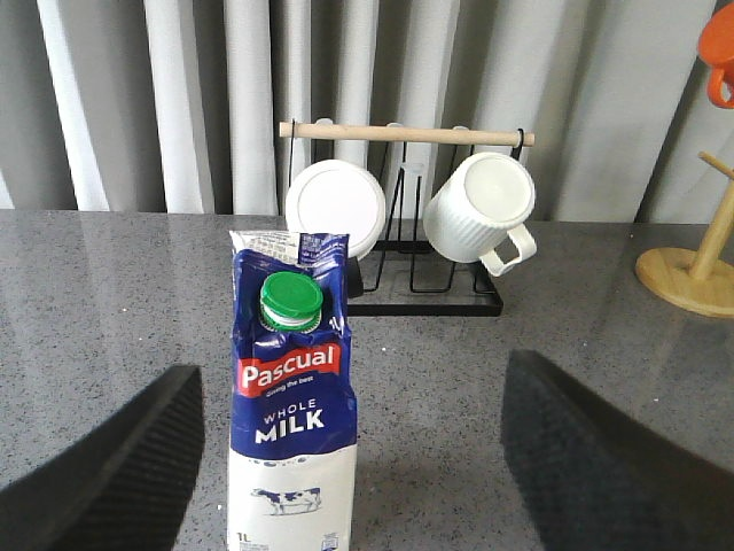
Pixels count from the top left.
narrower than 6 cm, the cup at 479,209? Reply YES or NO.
NO.
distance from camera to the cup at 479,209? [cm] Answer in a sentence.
The cup at 479,209 sits 49.0 cm from the camera.
